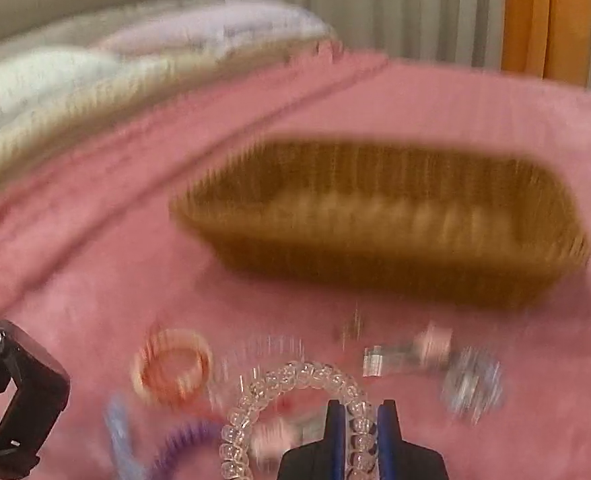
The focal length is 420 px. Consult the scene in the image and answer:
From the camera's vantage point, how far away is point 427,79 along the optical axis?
1007 mm

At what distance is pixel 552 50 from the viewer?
1.492 meters

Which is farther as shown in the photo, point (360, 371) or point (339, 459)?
point (360, 371)

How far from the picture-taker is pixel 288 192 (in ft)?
1.376

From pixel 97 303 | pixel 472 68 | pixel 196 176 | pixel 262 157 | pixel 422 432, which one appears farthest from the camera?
pixel 472 68

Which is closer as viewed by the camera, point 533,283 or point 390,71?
point 533,283

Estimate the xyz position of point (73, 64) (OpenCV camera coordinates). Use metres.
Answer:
(-0.414, -0.336, 0.636)

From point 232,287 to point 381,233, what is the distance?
12.5 cm

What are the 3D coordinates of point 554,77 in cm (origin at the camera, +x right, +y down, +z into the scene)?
(113.7, -81.9, 154.8)

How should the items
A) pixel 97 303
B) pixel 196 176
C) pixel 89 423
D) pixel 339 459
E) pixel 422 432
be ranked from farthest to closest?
1. pixel 196 176
2. pixel 97 303
3. pixel 89 423
4. pixel 422 432
5. pixel 339 459

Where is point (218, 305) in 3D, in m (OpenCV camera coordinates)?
(-0.055, 0.045, 0.286)

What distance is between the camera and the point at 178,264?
340 millimetres

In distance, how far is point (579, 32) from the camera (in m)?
1.388

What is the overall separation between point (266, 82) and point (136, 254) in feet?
2.340

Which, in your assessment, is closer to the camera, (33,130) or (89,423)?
(89,423)

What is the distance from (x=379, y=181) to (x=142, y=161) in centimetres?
34.8

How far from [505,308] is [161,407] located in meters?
0.219

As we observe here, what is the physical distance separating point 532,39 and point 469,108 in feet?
4.162

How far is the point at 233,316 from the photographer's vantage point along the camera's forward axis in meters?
0.275

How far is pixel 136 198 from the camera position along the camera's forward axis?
0.461 meters

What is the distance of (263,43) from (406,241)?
3.222 feet

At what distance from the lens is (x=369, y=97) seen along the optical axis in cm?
81.2

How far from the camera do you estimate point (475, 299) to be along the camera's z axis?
9.48 inches
